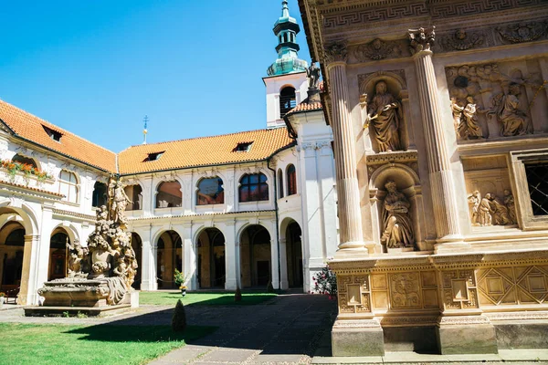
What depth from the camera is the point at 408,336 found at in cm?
704

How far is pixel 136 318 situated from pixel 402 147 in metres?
10.4

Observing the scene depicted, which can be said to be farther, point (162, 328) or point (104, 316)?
point (104, 316)

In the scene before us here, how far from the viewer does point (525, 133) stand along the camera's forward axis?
7820 mm

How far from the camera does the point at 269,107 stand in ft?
116

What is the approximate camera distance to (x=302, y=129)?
77.8 ft

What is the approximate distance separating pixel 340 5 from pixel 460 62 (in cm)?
300

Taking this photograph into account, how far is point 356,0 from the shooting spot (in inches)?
333

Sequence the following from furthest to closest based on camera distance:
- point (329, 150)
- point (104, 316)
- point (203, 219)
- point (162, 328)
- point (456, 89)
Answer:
point (203, 219) → point (329, 150) → point (104, 316) → point (162, 328) → point (456, 89)

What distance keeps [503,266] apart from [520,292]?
1.81 feet

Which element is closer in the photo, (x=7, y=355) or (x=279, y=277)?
(x=7, y=355)

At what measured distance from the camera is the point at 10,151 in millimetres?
21250

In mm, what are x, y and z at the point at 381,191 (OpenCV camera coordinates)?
(2320, 188, 8062)

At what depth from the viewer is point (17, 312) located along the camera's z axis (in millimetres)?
15633

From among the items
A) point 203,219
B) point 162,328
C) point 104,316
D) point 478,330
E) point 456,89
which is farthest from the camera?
point 203,219

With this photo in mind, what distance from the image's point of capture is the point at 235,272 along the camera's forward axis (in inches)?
1097

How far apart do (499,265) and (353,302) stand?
2.87m

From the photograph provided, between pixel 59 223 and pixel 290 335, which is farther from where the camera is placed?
pixel 59 223

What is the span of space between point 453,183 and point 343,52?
3703mm

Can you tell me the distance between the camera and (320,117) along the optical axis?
2339 cm

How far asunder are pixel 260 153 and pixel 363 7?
21.1 meters

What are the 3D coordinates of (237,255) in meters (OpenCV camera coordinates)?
(-2.79, 5.55, 28.16)

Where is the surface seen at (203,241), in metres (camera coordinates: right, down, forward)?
(-6.45, 5.37, 34.00)
